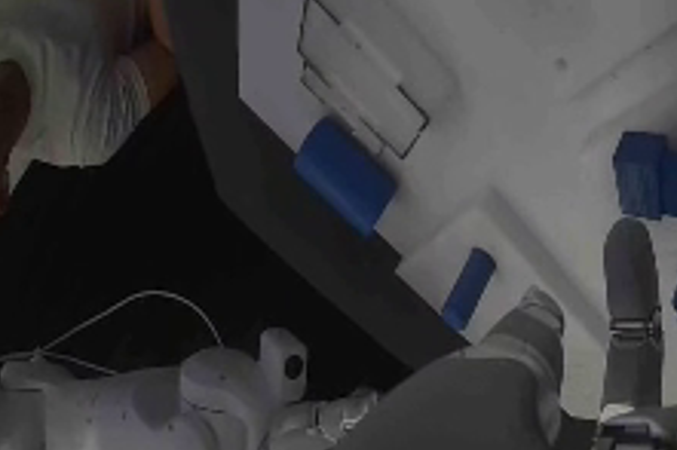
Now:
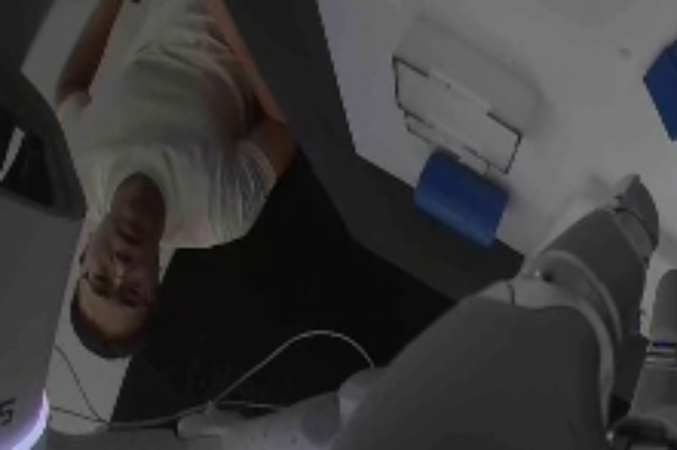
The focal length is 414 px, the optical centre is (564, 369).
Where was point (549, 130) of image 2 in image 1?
[459, 123]
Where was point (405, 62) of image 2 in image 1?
[319, 2]
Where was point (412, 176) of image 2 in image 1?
[295, 138]
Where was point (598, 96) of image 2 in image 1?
[517, 103]
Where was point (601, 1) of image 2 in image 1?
[552, 0]
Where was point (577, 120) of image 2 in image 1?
[488, 123]
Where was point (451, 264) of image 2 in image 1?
[317, 248]
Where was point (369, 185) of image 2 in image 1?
[246, 138]
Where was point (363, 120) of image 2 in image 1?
[256, 62]
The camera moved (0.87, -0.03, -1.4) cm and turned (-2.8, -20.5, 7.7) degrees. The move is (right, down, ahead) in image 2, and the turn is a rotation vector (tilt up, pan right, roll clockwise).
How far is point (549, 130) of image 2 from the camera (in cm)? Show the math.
Match in image 1: (459, 123)
Lens distortion: too large to triangulate
Depth by eye ≈ 19.4 cm
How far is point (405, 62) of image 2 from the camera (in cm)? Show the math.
Match in image 1: (319, 2)
Lens distortion: too large to triangulate
Depth by eye ≈ 15.6 cm
